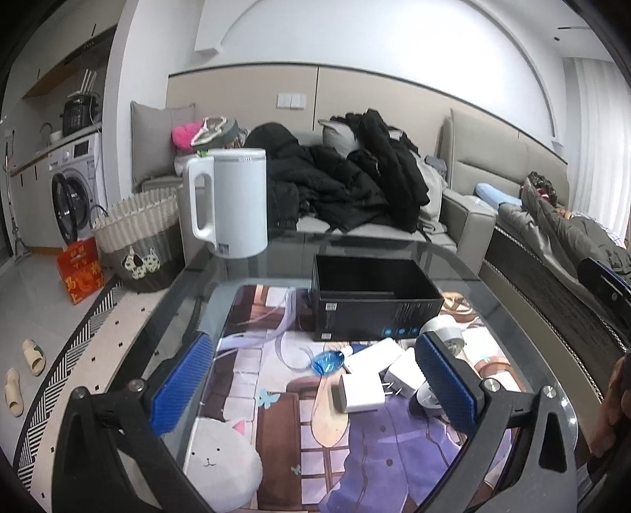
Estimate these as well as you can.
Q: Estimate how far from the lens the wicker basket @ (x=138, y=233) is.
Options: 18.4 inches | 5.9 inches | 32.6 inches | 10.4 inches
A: 32.6 inches
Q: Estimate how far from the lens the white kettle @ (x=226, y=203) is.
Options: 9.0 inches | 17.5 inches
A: 17.5 inches
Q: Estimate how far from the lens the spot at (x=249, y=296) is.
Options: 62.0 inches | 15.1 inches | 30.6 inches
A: 15.1 inches
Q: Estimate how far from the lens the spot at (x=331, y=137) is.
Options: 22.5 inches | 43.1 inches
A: 43.1 inches
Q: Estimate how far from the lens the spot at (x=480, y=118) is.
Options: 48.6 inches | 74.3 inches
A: 48.6 inches
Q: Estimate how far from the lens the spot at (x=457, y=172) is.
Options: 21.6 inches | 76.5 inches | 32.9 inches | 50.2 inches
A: 50.2 inches
